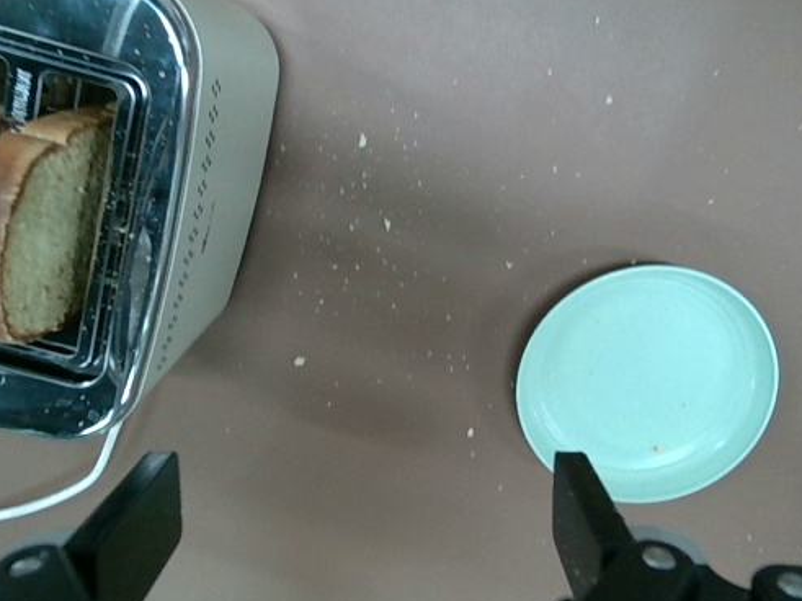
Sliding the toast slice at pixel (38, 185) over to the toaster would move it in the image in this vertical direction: up.
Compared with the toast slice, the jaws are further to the right in the image.
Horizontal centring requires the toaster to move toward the right.
